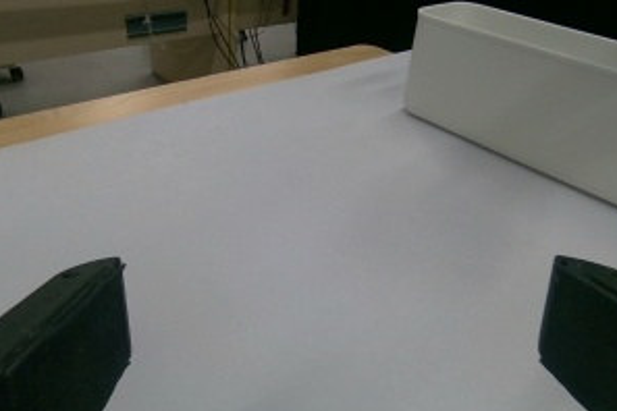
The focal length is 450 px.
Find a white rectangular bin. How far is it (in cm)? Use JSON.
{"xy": [530, 86], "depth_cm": 35.7}
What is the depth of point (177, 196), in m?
0.317
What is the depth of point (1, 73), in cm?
190.8
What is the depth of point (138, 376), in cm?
20.7
